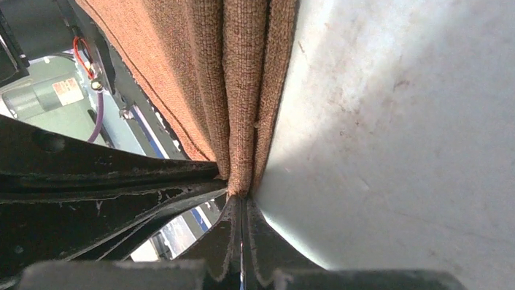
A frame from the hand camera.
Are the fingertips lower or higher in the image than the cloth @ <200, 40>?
lower

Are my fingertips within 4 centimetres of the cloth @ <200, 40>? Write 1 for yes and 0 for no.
0

